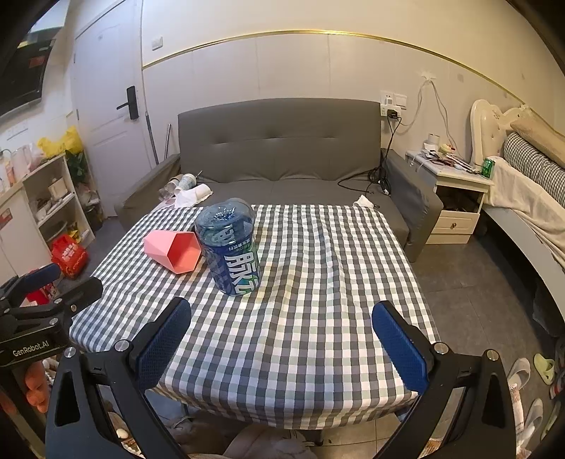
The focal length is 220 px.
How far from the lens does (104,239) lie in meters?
1.328

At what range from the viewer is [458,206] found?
1.042 meters

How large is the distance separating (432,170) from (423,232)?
0.393 m

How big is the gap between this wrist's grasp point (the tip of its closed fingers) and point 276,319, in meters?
0.129

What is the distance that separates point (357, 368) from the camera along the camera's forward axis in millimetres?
186

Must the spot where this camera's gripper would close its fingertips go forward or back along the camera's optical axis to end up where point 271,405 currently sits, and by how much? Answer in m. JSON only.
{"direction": "forward", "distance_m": 0.032}

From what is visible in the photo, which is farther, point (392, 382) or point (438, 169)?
point (438, 169)

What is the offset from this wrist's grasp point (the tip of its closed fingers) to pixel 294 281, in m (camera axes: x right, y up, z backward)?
(0.015, -0.024, -0.164)

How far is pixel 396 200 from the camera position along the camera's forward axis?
2.909ft

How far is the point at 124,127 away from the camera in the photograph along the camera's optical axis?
1.133 metres

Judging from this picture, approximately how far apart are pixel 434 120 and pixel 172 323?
153.2cm

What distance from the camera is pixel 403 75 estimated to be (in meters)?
0.843

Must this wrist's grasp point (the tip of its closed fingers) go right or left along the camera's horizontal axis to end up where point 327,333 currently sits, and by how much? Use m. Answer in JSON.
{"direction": "right", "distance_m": 0.050}

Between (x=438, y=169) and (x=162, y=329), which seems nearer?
(x=162, y=329)

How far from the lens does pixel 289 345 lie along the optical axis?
21.7 cm

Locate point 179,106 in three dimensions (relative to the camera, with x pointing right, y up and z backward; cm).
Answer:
(-64.1, 81.8, -106.5)

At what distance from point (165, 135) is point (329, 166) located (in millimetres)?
1073

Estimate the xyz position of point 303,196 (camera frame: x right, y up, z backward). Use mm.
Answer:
(93, 180, -954)

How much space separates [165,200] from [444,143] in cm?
172.8

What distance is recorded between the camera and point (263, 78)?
3.175 feet

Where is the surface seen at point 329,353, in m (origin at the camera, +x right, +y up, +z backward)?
(0.050, -0.124, -0.206)

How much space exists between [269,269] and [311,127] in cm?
94.1

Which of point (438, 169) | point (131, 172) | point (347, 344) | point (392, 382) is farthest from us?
point (131, 172)

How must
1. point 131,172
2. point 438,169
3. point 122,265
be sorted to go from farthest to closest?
1. point 131,172
2. point 438,169
3. point 122,265

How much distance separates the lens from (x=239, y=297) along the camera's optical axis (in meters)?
0.276

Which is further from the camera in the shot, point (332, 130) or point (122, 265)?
point (332, 130)

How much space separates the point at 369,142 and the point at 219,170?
0.839 metres
